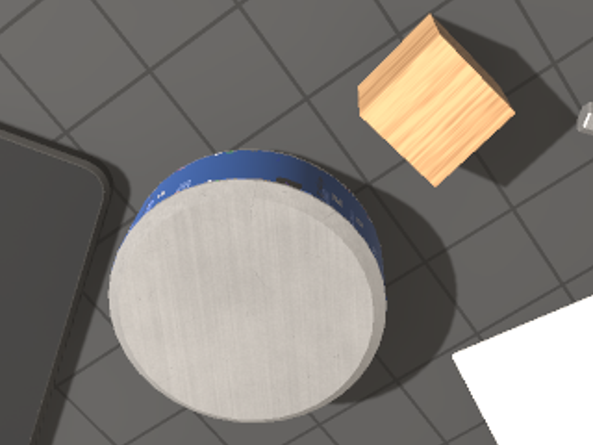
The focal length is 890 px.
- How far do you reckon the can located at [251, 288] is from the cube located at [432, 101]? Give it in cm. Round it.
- 8 centimetres
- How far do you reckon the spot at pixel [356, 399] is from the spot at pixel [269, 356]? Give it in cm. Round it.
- 6 centimetres
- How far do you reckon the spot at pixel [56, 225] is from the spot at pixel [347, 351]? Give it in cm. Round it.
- 10 centimetres
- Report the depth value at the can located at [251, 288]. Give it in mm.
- 265 millimetres
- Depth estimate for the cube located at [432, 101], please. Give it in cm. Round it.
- 24 centimetres
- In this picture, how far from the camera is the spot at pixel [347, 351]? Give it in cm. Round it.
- 27 centimetres
